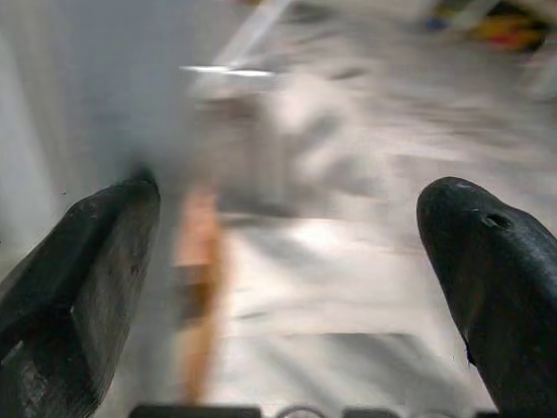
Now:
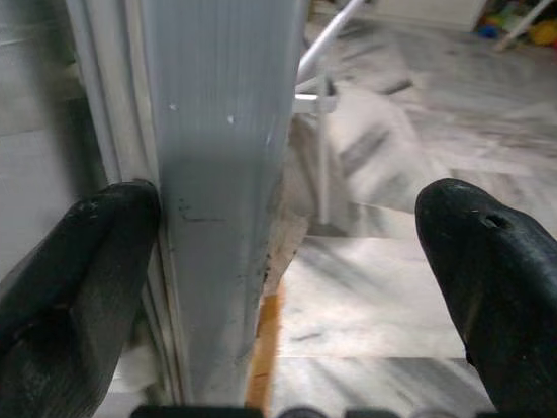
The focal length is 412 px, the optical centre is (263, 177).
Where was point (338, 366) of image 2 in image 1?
[281, 344]
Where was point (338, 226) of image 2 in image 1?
[282, 206]
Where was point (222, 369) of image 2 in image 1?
hidden
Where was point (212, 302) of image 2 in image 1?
hidden
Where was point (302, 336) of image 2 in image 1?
[245, 315]
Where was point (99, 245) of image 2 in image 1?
on the gripper
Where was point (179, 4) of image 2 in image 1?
out of view
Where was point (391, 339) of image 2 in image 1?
[333, 317]
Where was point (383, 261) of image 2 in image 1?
[328, 241]
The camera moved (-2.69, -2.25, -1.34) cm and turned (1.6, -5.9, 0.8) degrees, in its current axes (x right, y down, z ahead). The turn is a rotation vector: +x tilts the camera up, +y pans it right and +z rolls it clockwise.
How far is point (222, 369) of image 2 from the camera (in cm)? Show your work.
Match in image 1: hidden, so can't triangulate
Depth ~ 15.7 cm
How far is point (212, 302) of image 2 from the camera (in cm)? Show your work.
Match in image 1: hidden, so can't triangulate
Depth ~ 12.5 cm
